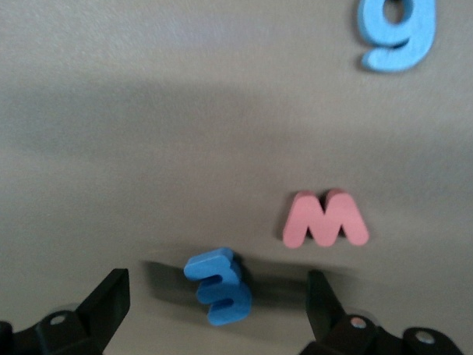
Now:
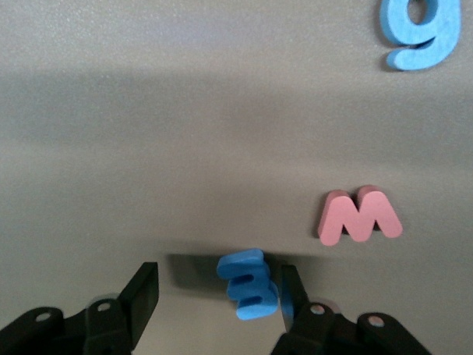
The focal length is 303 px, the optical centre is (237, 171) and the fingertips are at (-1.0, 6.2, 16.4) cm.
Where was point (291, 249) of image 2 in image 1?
[255, 250]
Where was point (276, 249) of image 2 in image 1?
[242, 249]
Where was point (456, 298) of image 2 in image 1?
[422, 317]
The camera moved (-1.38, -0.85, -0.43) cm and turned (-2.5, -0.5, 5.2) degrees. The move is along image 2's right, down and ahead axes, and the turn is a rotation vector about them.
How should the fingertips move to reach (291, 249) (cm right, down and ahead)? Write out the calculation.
Match in image 1: (255, 250)
Lens distortion: small
With the camera's turn undone = (255, 250) rotated by (2.5, 0.5, -5.2) degrees = (264, 234)
Disparity in x = 264 - 291 = -27 px
Pixels from centre = 264 - 237 = 27 px
Depth = (focal length × move right - pixels from centre × move ahead) / disparity = (303 × (-1.38) - 27 × (-0.43)) / (-27) = (-418.14 - (-11.61)) / (-27) = -406.53 / (-27) = 15.1 cm
Right of the camera = (x - centre x) × depth / focal length = (291 - 237) × 15.1 / 303 = 2.7 cm
Down from the camera = (y - centre y) × depth / focal length = (249 - 171) × 15.1 / 303 = 3.9 cm
From the fingertips = (right, down, depth) - fingertips = (2.7, 3.9, 15.1) - (-1.0, 6.2, 16.4) = (3.7, -2.3, -1.3) cm
Between the fingers? no
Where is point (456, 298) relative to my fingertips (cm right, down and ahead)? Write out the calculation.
Match in image 1: (422, 317)
Lens distortion: small
With the camera's turn undone = (422, 317) rotated by (2.5, 0.5, -5.2) degrees = (434, 285)
Disparity in x = 434 - 456 = -22 px
Pixels from centre = 434 - 237 = 197 px
Depth = (focal length × move right - pixels from centre × move ahead) / disparity = (303 × (-1.38) - 197 × (-0.43)) / (-22) = (-418.14 - (-84.71)) / (-22) = -333.43 / (-22) = 15.2 cm
Right of the camera = (x - centre x) × depth / focal length = (456 - 237) × 15.2 / 303 = 11.0 cm
Down from the camera = (y - centre y) × depth / focal length = (298 - 171) × 15.2 / 303 = 6.4 cm
From the fingertips = (right, down, depth) - fingertips = (11.0, 6.4, 15.2) - (-1.0, 6.2, 16.4) = (12.0, 0.2, -1.2) cm
Between the fingers? no
